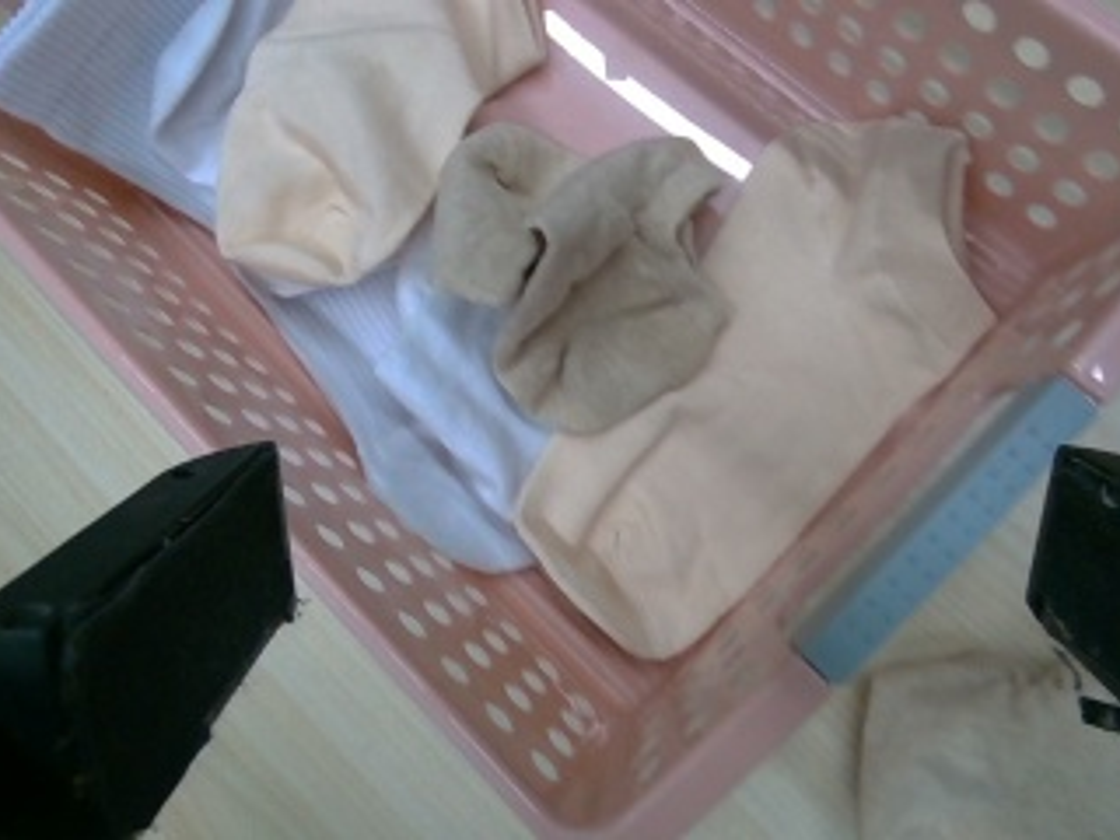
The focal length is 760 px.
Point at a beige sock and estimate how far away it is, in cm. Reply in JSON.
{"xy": [670, 498], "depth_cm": 24.1}
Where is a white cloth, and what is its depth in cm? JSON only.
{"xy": [985, 761], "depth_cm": 22.5}
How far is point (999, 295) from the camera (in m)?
0.235
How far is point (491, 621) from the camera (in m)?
0.224
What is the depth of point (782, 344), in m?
0.243
